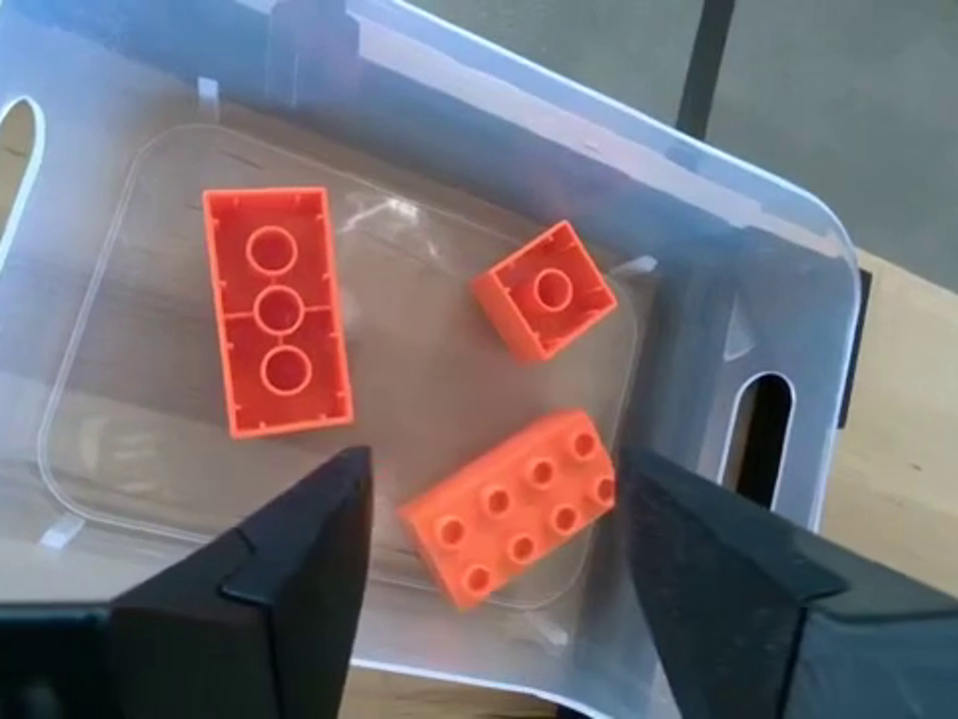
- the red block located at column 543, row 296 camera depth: 8.0 inches
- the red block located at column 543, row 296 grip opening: 1.4 inches
